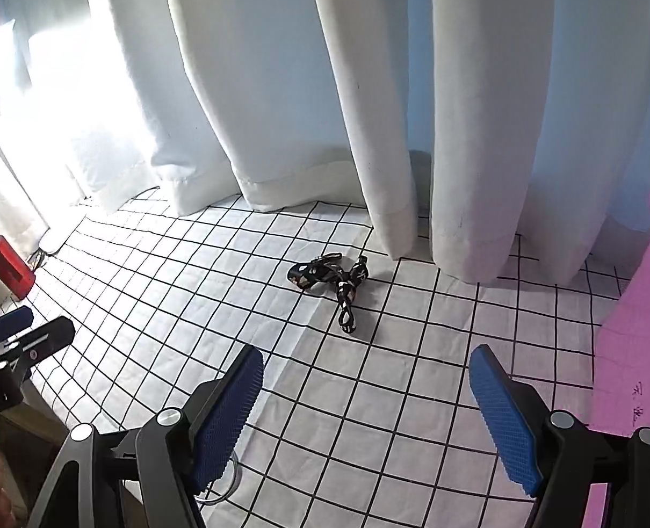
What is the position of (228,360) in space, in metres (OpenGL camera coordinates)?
(-0.104, -0.100, -0.331)

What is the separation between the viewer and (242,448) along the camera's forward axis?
267mm

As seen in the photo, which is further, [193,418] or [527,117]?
[527,117]

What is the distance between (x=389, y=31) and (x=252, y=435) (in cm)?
36.9

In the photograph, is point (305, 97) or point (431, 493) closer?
point (431, 493)

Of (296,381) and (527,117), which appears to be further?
(296,381)

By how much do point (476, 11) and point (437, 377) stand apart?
300 millimetres

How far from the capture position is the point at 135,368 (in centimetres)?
34.4

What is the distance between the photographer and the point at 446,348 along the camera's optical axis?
296mm

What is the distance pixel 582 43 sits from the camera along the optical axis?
0.162 m

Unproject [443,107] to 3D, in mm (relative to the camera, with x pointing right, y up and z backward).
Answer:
(88, 122, -223)

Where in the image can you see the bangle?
(227, 484)

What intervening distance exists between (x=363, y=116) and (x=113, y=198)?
1.878 ft

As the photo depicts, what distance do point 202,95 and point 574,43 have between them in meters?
0.375

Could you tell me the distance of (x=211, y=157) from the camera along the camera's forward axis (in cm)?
46.7

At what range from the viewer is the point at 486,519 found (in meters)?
0.186

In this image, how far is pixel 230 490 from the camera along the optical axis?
0.241 meters

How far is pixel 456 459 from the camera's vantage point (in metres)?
0.227
